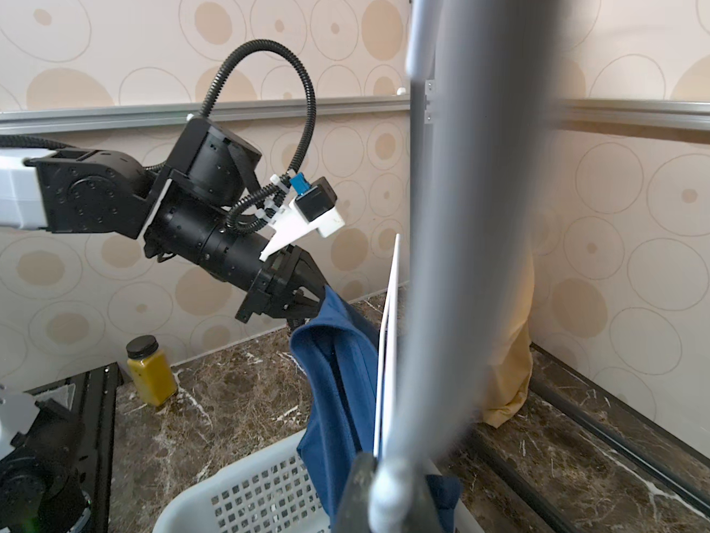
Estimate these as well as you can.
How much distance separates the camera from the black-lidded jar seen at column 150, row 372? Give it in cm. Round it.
59 centimeters
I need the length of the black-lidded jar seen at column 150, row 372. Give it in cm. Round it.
11 centimeters
